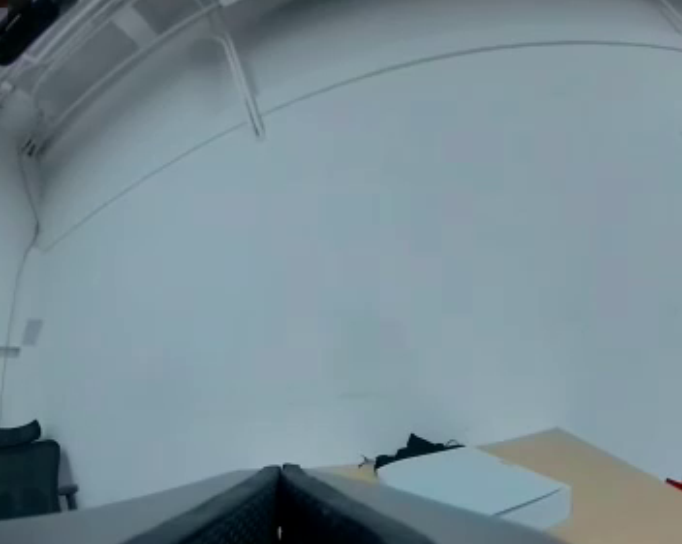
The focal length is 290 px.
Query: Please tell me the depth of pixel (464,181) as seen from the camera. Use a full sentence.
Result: The depth of pixel (464,181) is 929 millimeters.
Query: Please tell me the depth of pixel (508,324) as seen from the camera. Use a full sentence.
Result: The depth of pixel (508,324) is 805 millimeters.
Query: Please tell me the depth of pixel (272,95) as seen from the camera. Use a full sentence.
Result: The depth of pixel (272,95) is 1156 millimeters.
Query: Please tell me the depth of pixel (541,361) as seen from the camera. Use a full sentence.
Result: The depth of pixel (541,361) is 763 millimeters.
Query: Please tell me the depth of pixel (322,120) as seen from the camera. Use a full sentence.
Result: The depth of pixel (322,120) is 1076 millimeters.
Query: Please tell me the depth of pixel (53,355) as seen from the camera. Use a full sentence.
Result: The depth of pixel (53,355) is 1085 millimeters.
